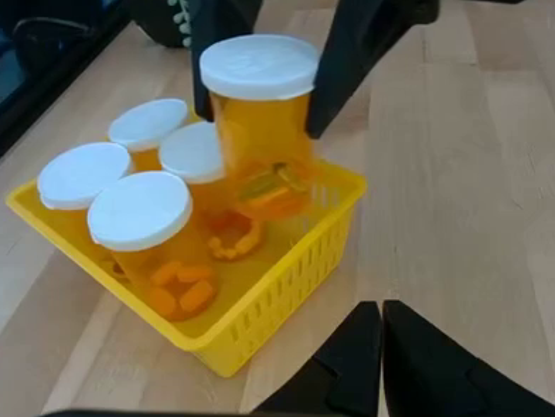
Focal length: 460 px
[request] Would shoving the cap seen at (139, 212) rightward bring it closer to the middle of the picture?
[reply] yes
[request] If objects were handed over in order from the top of the image to the bottom, which of the pill bottle seen at (258, 67) or the cap seen at (139, 212) would be handed over last?
[reply] the cap
[request] If each object's y is its pixel distance from the top edge of the image, which is farther from zero, the pill bottle seen at (258, 67) or the cap seen at (139, 212)?
[reply] the cap
[request] If a spotlight crossed the photo starting at the left edge, would it light the cap seen at (139, 212) after or before lighting the centre?
[reply] before
